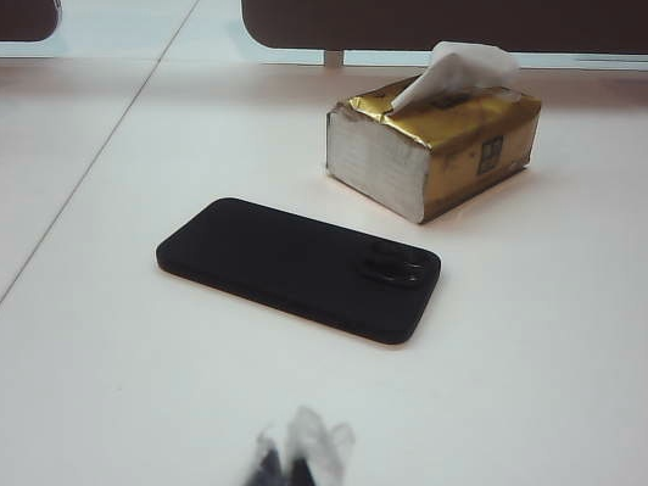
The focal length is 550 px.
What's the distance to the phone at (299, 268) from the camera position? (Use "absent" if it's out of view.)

~32 cm

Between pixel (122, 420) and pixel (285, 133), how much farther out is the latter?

~25 cm

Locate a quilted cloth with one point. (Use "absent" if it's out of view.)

absent

